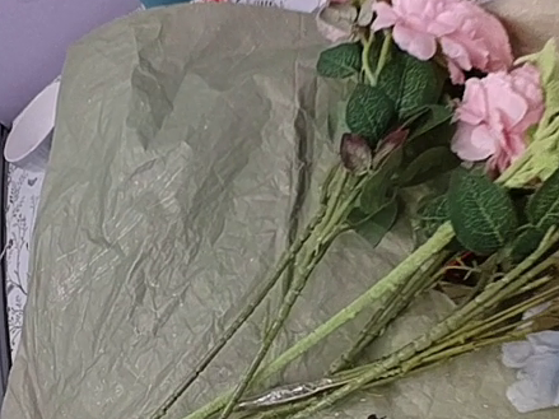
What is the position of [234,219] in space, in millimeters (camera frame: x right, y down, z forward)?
(-31, 7, 303)

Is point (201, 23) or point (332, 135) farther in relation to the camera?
point (201, 23)

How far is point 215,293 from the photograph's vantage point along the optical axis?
0.929 feet

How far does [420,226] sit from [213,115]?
0.18 meters

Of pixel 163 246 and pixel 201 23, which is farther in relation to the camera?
pixel 201 23

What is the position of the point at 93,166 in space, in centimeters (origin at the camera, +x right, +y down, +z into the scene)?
(-16.2, -3.9, 35.4)

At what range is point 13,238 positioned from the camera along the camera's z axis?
1.497 feet

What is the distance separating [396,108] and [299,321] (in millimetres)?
137

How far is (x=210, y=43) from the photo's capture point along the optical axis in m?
0.36

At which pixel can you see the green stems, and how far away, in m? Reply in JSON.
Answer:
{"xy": [358, 305], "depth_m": 0.215}

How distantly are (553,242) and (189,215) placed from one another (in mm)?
234

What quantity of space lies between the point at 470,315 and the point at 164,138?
0.25 metres

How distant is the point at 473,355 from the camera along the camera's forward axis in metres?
0.20

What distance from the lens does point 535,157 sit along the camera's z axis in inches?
7.08

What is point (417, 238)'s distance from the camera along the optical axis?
225 millimetres

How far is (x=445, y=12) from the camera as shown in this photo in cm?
21.8

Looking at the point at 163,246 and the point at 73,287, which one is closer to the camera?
the point at 163,246

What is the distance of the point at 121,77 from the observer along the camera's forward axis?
0.36 m
